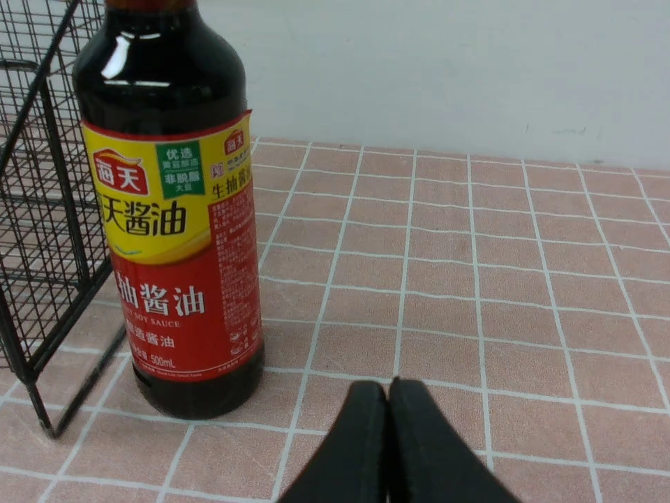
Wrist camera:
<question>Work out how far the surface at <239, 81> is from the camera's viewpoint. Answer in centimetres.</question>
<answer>27.0 cm.</answer>
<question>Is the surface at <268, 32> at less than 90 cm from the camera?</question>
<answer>Yes.</answer>
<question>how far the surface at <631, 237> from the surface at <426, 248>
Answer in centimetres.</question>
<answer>16.6 cm.</answer>
